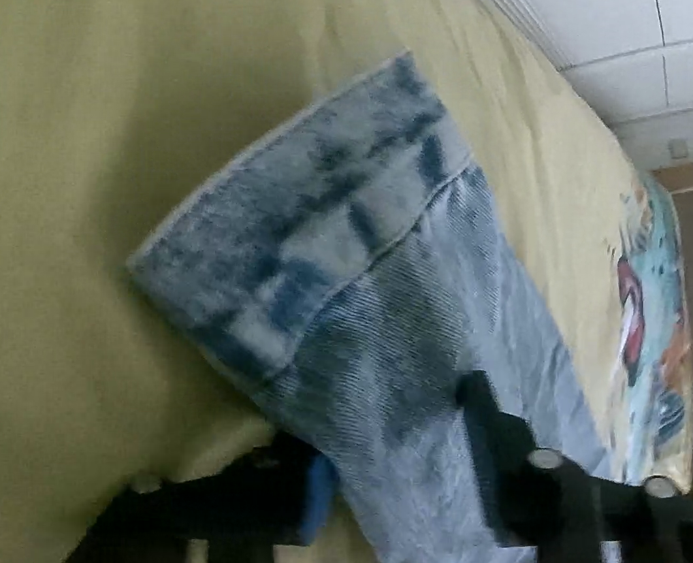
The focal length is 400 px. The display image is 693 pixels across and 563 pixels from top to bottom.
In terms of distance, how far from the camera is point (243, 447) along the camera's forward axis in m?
0.100

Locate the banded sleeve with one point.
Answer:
(334, 255)

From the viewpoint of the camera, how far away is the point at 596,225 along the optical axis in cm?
37.1

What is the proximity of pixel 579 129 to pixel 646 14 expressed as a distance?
2.183ft

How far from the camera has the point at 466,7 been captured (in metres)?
0.232

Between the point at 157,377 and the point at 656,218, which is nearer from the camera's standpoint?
the point at 157,377

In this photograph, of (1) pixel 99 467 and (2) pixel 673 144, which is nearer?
(1) pixel 99 467

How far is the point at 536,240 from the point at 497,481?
20.4cm

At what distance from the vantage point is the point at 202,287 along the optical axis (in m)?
0.089

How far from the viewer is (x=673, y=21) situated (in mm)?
577

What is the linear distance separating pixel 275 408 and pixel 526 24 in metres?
0.996

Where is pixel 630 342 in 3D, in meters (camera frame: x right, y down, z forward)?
(0.396, 0.089, 0.456)

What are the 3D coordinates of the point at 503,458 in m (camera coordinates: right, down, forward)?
(0.033, 0.039, 0.077)

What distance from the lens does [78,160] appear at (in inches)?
3.07

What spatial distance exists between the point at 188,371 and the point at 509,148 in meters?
0.227

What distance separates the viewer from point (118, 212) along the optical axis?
0.085 meters

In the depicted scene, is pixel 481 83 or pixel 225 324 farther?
pixel 481 83

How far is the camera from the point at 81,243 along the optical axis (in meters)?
0.079
